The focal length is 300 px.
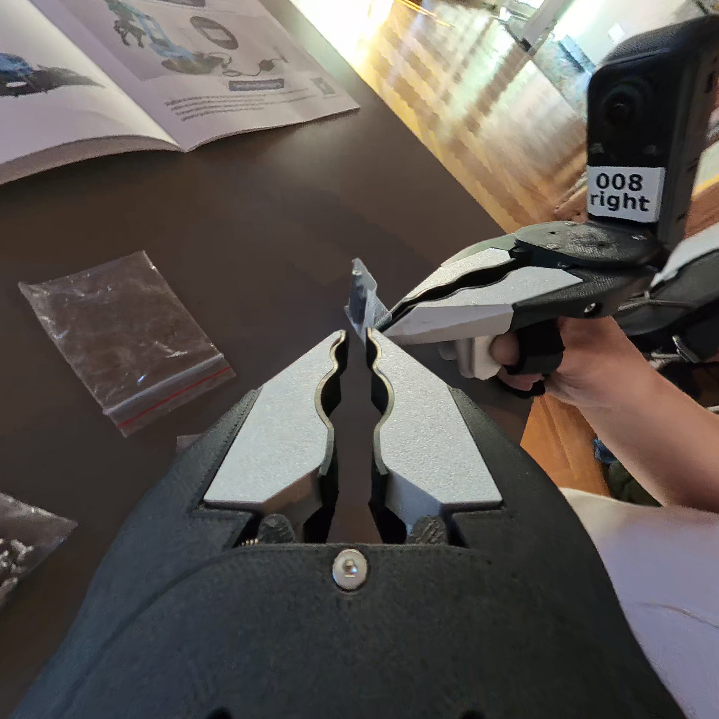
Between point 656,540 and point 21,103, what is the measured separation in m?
0.417

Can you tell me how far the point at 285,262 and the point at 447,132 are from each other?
388.9cm

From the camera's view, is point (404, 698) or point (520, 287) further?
point (520, 287)

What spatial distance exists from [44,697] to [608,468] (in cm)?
283.6

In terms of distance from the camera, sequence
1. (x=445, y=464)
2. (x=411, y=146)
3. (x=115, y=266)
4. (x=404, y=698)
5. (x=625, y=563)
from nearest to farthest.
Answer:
(x=404, y=698) → (x=445, y=464) → (x=115, y=266) → (x=625, y=563) → (x=411, y=146)

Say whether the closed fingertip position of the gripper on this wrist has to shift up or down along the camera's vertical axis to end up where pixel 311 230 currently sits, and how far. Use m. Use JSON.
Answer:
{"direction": "up", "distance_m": 0.075}

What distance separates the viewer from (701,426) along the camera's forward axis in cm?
21.8

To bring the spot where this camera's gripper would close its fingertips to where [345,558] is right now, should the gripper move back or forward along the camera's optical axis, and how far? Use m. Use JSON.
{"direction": "back", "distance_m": 0.100}

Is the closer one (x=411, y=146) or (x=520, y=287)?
(x=520, y=287)

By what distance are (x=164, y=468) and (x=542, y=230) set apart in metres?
0.241

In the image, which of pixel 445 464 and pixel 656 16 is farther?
pixel 656 16

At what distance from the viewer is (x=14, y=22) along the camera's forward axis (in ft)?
0.490

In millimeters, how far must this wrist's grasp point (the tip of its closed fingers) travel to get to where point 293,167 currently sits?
157

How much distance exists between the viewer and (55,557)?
0.098 m

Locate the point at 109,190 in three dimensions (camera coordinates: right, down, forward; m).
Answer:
(-0.128, -0.086, 0.154)

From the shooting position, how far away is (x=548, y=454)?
1.879m

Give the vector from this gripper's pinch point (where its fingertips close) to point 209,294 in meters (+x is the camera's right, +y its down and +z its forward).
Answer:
(-0.077, -0.019, 0.005)

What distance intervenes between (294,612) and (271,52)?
39.7 centimetres

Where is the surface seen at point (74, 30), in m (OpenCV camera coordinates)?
(-0.171, -0.198, 0.182)

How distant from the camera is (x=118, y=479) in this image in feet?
0.370

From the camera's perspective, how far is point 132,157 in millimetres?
168

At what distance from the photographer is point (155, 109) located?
0.186 metres

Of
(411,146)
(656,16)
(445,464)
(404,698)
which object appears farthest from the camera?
(656,16)

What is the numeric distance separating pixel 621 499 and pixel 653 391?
2424mm

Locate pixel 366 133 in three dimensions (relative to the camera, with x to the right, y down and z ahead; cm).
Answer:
(0.7, -22.1, 29.5)

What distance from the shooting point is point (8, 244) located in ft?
0.412

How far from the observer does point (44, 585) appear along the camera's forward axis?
95 millimetres
